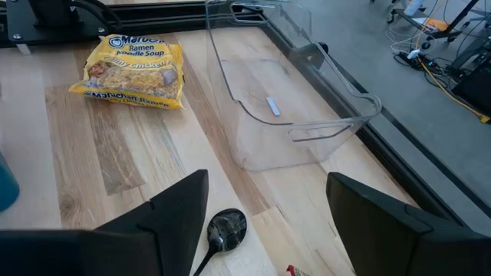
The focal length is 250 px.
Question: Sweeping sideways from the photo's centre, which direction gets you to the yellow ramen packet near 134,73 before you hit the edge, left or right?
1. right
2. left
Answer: 2

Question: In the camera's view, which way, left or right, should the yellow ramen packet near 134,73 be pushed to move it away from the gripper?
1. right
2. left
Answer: 2

